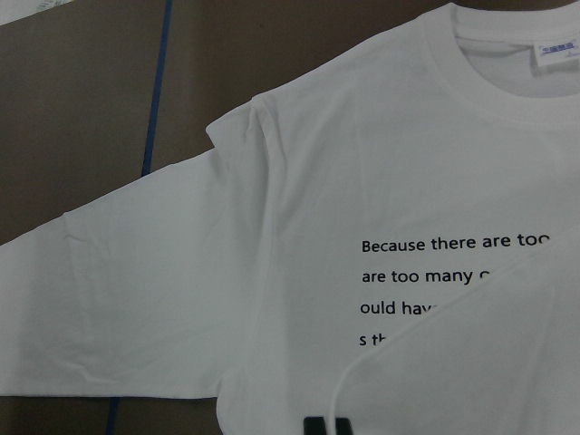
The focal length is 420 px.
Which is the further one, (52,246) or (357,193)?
(52,246)

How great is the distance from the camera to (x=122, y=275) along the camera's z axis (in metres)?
0.398

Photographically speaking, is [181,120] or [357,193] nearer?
[357,193]

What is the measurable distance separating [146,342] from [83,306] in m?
0.086

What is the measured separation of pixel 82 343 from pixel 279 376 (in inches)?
8.04

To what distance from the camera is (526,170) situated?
0.290m

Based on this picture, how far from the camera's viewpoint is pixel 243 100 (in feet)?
1.308

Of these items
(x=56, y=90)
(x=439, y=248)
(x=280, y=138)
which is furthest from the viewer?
(x=56, y=90)

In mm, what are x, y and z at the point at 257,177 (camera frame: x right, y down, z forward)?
(-29, -34, 369)

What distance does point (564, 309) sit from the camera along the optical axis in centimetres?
25.6

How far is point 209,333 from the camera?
0.348 meters

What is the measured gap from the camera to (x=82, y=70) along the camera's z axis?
502 mm

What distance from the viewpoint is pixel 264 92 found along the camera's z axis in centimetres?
38.9

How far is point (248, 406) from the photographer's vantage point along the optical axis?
318 mm

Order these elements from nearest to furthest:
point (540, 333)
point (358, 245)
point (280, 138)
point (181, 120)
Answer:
point (540, 333), point (358, 245), point (280, 138), point (181, 120)

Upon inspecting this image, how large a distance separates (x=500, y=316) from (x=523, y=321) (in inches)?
0.53

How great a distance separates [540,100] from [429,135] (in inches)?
3.09

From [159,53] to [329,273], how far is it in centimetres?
31.1

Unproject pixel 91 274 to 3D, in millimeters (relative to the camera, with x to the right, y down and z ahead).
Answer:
(-198, 57, 414)

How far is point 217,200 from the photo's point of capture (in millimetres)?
379

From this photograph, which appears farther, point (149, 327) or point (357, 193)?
point (149, 327)

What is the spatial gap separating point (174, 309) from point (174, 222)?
80 mm

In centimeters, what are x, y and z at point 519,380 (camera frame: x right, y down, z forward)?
(13.7, 9.8, 25.1)
